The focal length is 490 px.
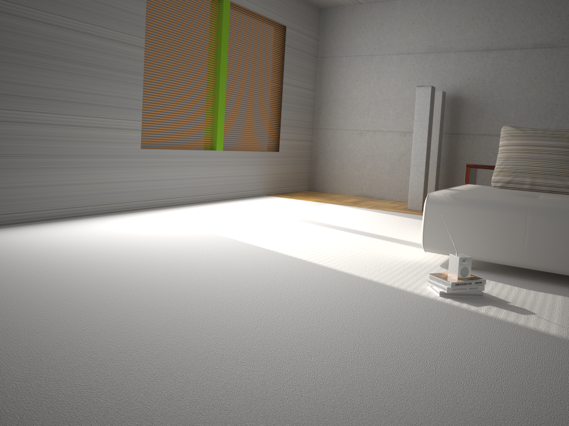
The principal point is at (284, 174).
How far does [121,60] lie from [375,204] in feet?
13.1

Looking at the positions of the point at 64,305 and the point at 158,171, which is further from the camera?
the point at 158,171

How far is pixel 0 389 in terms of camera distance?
1.55m

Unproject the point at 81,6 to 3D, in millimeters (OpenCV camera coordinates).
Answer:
(-1868, -1541, 4530)

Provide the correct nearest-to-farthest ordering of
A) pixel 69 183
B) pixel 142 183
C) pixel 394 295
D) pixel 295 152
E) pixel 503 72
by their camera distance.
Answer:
pixel 394 295, pixel 69 183, pixel 142 183, pixel 503 72, pixel 295 152

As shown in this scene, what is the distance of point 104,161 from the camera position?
16.0 ft

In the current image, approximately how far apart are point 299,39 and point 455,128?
2813 mm

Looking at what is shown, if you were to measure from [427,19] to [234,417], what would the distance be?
7.15 m

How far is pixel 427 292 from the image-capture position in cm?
289

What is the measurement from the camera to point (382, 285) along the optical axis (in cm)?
296

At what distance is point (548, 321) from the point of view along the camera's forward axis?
8.17 feet

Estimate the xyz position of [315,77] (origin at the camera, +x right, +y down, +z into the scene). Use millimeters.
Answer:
(531, -1662, 8455)

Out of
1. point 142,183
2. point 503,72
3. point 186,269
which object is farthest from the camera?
point 503,72

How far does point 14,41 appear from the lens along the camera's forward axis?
403 cm

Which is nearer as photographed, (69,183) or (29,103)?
(29,103)

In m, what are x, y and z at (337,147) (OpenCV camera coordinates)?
(0.90, -0.45, 8.32)

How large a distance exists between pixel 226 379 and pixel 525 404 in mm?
1015

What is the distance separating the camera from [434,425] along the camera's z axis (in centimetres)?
149

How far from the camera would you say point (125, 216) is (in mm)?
4896

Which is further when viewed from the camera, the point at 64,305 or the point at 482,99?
the point at 482,99

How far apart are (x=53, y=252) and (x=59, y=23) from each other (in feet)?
7.16

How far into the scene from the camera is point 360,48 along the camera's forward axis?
26.4 ft

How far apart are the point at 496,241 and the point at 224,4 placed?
14.7 feet
